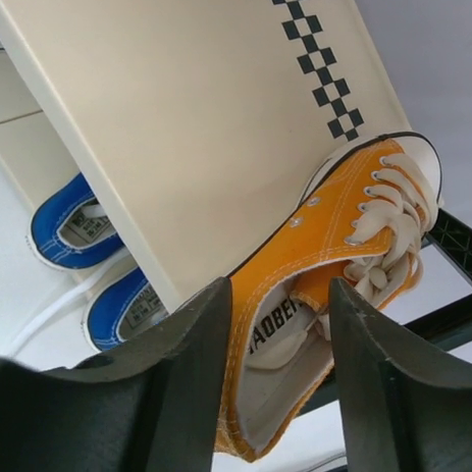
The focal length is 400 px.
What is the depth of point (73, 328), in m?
0.37
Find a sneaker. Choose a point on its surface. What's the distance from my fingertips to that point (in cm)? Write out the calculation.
Where the fingertips would meet: at (279, 285), depth ≈ 14.9 cm
Sneaker: at (72, 237), depth ≈ 28.7 cm
Ahead = object depth - fingertip depth = 28.7 - 14.9 = 13.8 cm
Right of the fingertips ≈ -15.3 cm
Down from the fingertips ≈ -1.6 cm
Total distance = √(ahead² + right² + down²) = √(13.8² + (-15.3)² + (-1.6)²) = 20.7 cm
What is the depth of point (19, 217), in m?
0.35
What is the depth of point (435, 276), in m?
0.50
